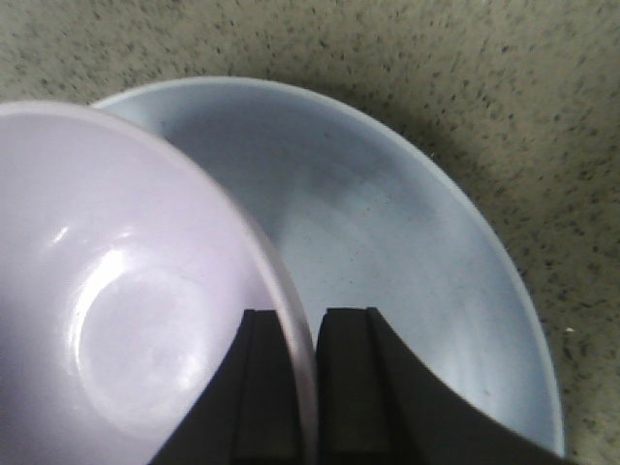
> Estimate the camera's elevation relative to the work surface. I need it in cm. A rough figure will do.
18cm
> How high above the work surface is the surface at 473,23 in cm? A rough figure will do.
0cm
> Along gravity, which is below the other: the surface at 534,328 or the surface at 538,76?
The surface at 538,76
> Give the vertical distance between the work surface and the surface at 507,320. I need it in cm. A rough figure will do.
2cm
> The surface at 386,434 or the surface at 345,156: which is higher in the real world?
The surface at 386,434
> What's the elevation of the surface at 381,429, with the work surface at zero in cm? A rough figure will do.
9cm
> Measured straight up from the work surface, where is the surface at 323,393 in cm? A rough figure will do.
8cm
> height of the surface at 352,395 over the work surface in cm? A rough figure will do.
9cm
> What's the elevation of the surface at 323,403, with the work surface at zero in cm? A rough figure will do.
9cm
